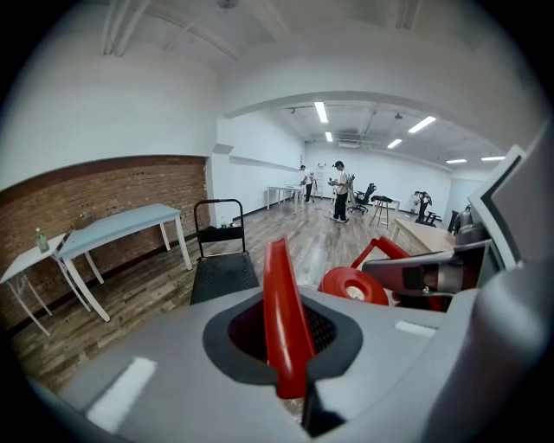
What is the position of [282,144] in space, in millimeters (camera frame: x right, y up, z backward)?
(247, 2761, -4254)

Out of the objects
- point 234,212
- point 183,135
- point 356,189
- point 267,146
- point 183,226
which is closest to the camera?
point 183,135

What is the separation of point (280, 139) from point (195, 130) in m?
3.240

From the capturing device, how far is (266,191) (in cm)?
403.8

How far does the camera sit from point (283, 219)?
3.237 meters

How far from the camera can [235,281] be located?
3.522 feet

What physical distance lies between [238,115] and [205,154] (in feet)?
2.837

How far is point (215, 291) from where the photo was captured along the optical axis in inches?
37.30

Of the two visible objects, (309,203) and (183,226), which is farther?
(309,203)

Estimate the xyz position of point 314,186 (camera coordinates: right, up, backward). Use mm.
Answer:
(1743, 1549, -5585)

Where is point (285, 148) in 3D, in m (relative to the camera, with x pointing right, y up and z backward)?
(0.355, 2.727, -4.494)

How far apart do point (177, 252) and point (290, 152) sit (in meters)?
5.108

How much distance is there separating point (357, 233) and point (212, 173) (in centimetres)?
312.3

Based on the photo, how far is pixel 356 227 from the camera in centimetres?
288.2

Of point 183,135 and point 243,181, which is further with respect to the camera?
point 243,181

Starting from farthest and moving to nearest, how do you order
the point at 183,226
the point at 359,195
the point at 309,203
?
the point at 309,203, the point at 359,195, the point at 183,226

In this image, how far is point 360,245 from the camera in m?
2.074

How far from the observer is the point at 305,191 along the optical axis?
5.276 m

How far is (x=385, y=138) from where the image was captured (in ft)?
13.835

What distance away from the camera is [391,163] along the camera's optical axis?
465.4 centimetres

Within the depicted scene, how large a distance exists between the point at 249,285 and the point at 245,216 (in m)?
2.410

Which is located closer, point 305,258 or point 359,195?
point 305,258

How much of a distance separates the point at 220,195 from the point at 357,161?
21.263ft
